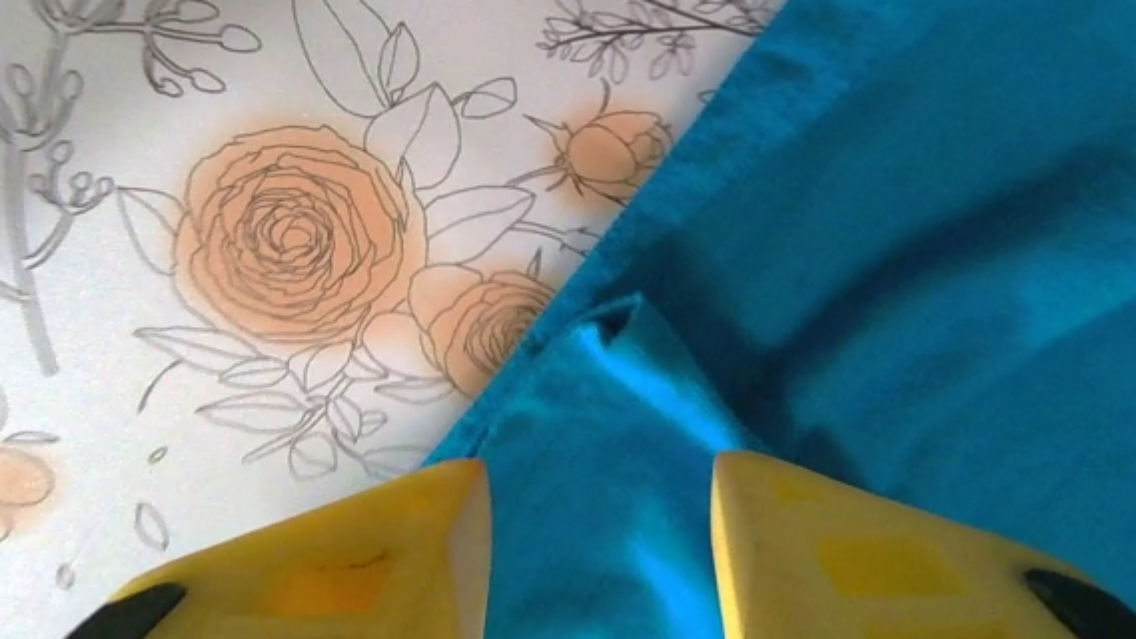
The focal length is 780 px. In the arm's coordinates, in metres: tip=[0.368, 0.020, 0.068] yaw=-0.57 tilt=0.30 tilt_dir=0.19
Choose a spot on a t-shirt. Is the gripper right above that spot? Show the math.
T-shirt: at (613, 390)
Spot straight below the gripper: (539, 340)
Offset right in the picture ≈ 0.013 m
Offset up in the picture ≈ -0.011 m
Picture right, in the arm's axes = (cos(yaw), sin(yaw)) = (cos(-0.57), sin(-0.57)) = (0.842, -0.540)
Picture up, in the arm's axes = (-sin(yaw), cos(yaw)) = (0.540, 0.842)
Move = offset right × picture right + offset up × picture up = 0.013 × (0.842, -0.540) + (-0.011) × (0.540, 0.842) = (0.005, -0.016) m
Target = tip + move = (0.368, 0.020) + (0.005, -0.016) = (0.373, 0.004) m
Length of the move = √(0.005² + (-0.016)²) = 0.017 m
Lined up (within 0.02 m)? 0.017 < 0.02, so yes
